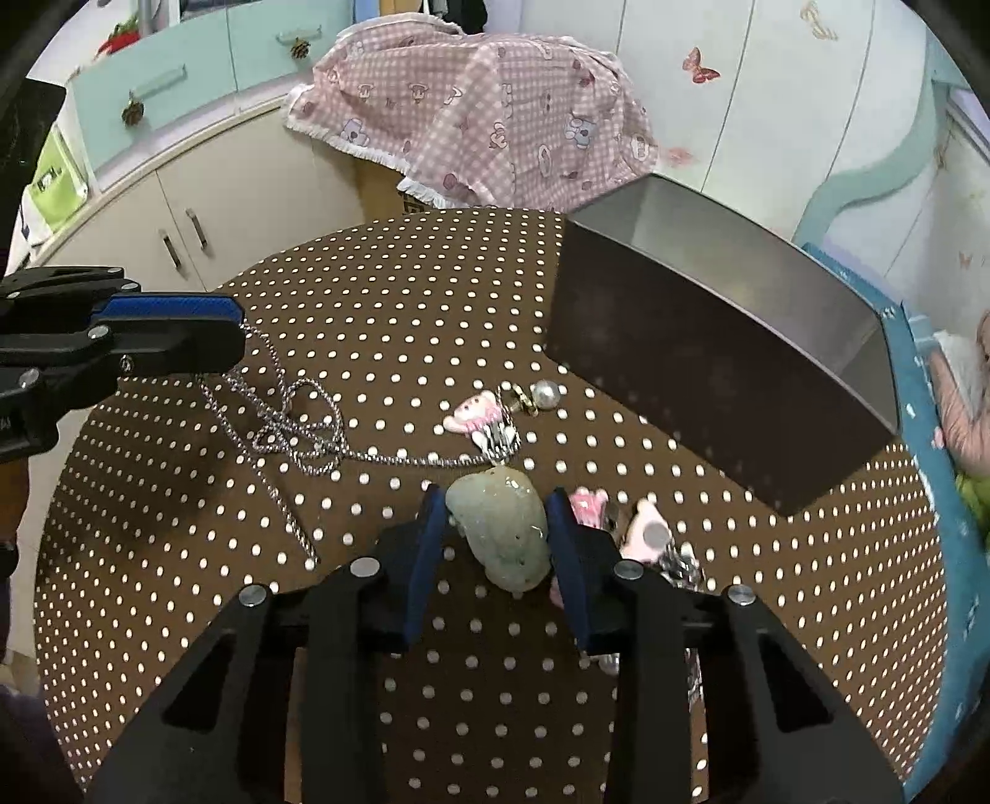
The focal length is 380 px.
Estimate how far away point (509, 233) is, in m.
0.24
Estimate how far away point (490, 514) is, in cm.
11.8
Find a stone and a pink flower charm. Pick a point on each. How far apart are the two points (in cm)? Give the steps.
Stone: pixel (496, 506), depth ≈ 11.9 cm
Pink flower charm: pixel (479, 411), depth ≈ 14.7 cm
Gap in the image plane ≈ 3.1 cm
Depth gap = 14.7 − 11.9 = 2.8 cm
Distance = √(gap in the image plane² + depth gap²) = √(3.1² + 2.8²) = 4.2 cm
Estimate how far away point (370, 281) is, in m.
0.20
